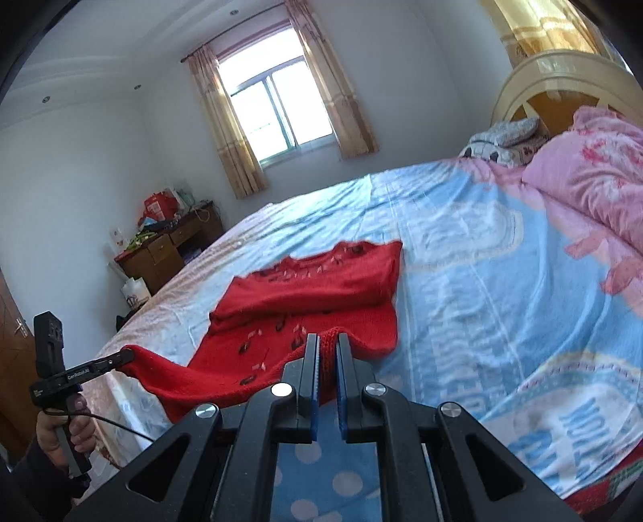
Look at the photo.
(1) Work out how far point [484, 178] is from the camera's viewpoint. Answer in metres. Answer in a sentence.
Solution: Point [484, 178] sits about 0.67 m away.
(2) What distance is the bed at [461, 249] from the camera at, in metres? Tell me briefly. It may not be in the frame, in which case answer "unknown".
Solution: Depth: 0.40 m.
